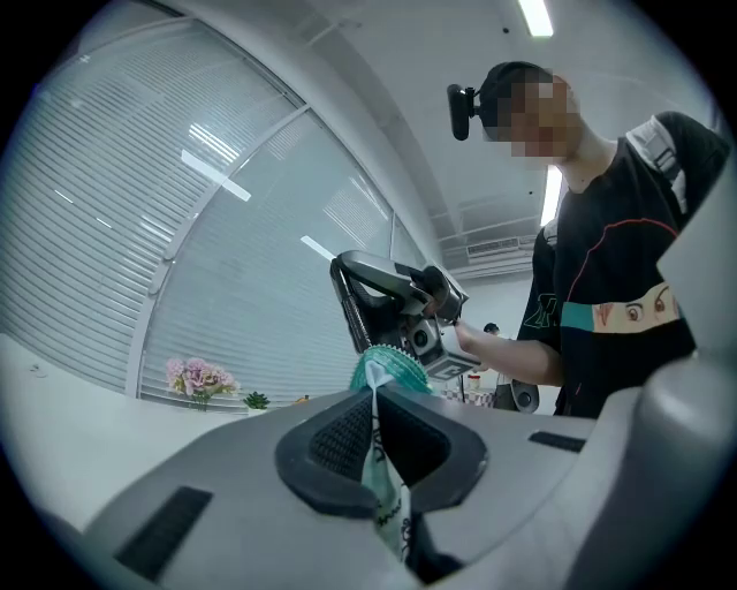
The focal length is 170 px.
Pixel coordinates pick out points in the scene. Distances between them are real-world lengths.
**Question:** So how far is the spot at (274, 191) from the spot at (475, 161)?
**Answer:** approx. 94.4 in

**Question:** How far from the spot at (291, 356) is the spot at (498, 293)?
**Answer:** approx. 138.1 in

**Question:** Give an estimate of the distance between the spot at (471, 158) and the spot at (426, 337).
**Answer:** approx. 102.4 in

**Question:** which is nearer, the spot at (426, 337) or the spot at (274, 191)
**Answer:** the spot at (426, 337)

